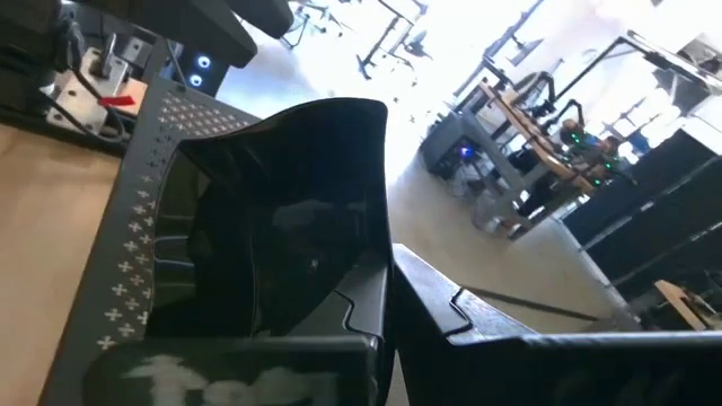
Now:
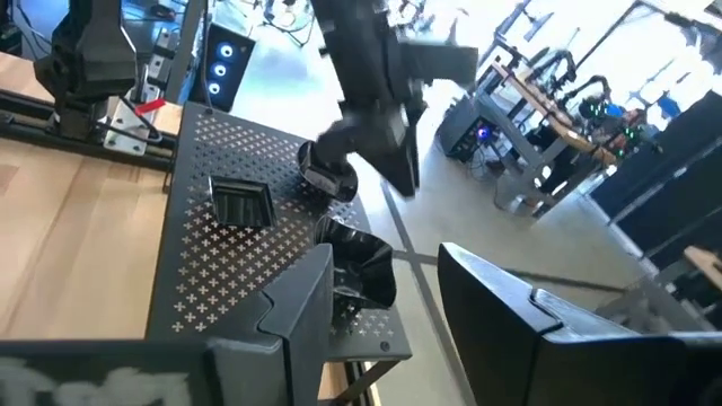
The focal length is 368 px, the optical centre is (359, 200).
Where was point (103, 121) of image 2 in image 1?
[48, 90]
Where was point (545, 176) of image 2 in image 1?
[523, 199]
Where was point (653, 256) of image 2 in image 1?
[619, 285]
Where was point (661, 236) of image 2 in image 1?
[627, 266]
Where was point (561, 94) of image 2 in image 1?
[543, 120]
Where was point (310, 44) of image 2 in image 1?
[300, 46]
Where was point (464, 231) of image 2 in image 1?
[442, 249]
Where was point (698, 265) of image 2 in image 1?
[667, 298]
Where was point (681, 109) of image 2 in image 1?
[651, 146]
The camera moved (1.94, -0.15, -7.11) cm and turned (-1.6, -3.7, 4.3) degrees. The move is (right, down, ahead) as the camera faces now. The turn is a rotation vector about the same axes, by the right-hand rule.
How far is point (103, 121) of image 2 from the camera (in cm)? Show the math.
Match in image 1: (48, 90)
Lens distortion: small
Corrected for the turn = (48, 90) rotated by (1.6, 3.7, -4.3) degrees = (77, 106)
Shift in x = 77 − 103 = -26 px
Pixels from centre = 77 − 359 = -282 px
Depth = (focal length × move right − pixels from centre × move ahead) / shift = (368 × 1.94 − (-282) × (-7.11)) / (-26) = (713.92 − 2005.02) / (-26) = -1291.1 / (-26) = 49.7 cm
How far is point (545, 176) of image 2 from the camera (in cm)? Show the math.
Match in image 1: (523, 199)
Lens distortion: small
Corrected for the turn = (523, 199) rotated by (1.6, 3.7, -4.3) degrees = (552, 175)
Shift in x = 552 − 545 = 7 px, too small to triangulate
Depth by eye ≈ 340.8 cm
